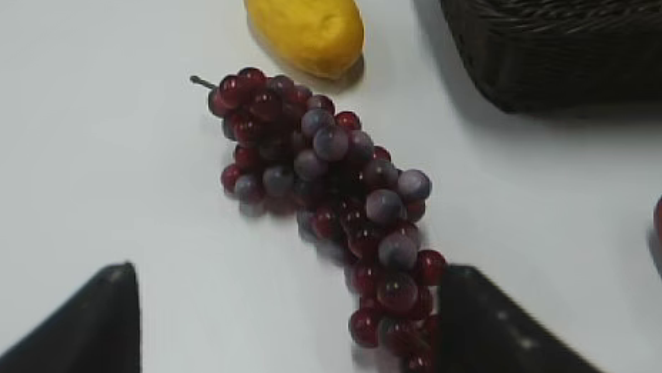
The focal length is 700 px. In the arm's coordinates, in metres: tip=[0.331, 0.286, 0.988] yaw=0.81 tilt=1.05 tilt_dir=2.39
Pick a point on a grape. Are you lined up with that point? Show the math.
Grape: pixel (335, 193)
Going straight down, the gripper lands: below the picture
Offset right in the picture ≈ 0.029 m
Offset up in the picture ≈ 0.163 m
Picture right, in the arm's axes = (cos(yaw), sin(yaw)) = (cos(0.81), sin(0.81)) = (0.689, 0.724)
Picture up, in the arm's axes = (-sin(yaw), cos(yaw)) = (-0.724, 0.689)
Move = offset right × picture right + offset up × picture up = 0.029 × (0.689, 0.724) + 0.163 × (-0.724, 0.689) = (-0.098, 0.133) m
Goal = tip + move = (0.331, 0.286) + (-0.098, 0.133) = (0.233, 0.419) m
Length of the move = √((-0.098)² + 0.133²) = 0.165 m
Lined up (within 0.02 m)? 0.165 ≥ 0.02, so no
